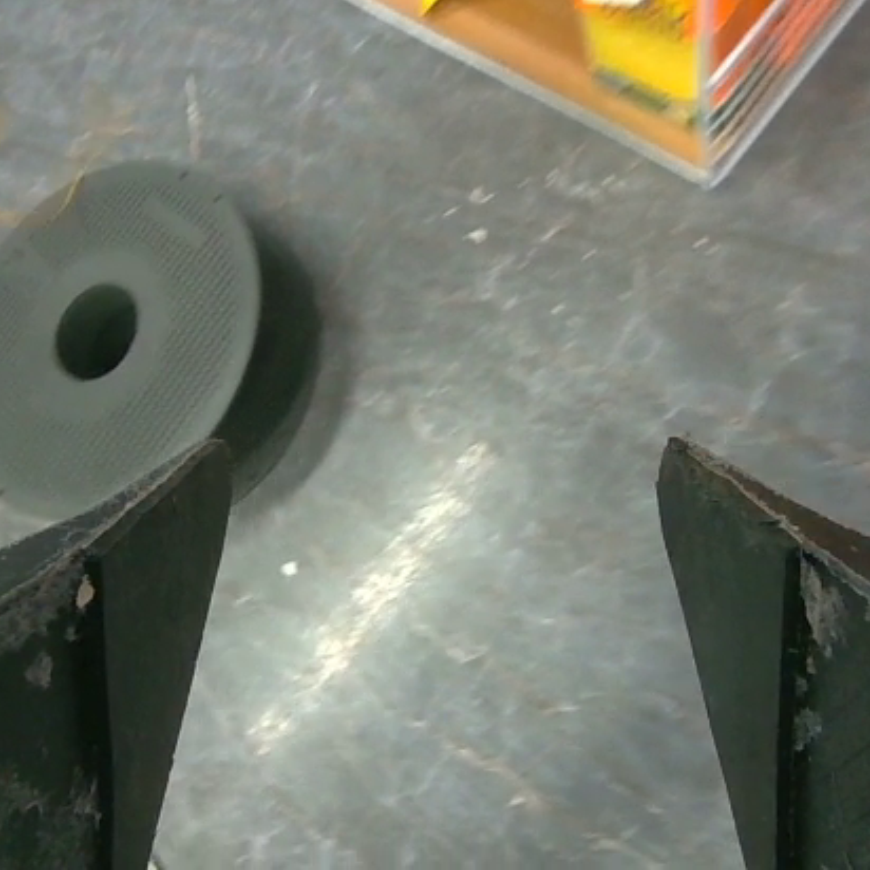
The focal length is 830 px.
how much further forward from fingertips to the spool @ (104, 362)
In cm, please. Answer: About 21.8 cm.
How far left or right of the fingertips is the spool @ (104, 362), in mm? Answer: Left: 191 mm.
